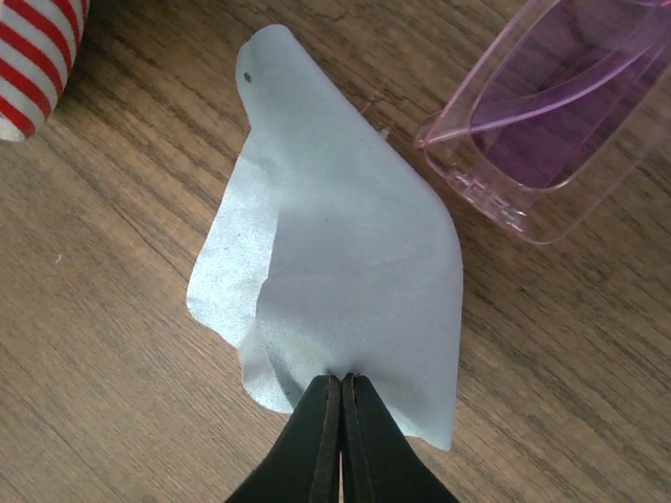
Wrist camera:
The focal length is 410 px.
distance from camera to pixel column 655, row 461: 12.7 cm
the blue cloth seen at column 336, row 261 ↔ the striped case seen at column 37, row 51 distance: 9.9 cm
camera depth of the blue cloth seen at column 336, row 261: 12.5 cm
